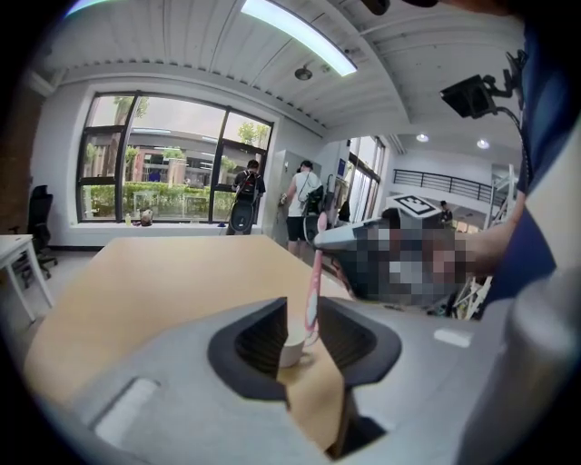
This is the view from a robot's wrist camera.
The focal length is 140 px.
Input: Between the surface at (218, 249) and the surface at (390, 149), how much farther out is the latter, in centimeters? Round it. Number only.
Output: 442
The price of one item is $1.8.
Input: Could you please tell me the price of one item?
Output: $1.8
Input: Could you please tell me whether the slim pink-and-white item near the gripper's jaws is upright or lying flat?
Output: It is roughly upright.
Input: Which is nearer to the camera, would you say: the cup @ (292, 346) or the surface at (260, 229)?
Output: cup @ (292, 346)
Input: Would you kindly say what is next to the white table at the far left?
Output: A black office chair
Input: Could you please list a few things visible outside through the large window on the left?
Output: Trees, green bushes and a building
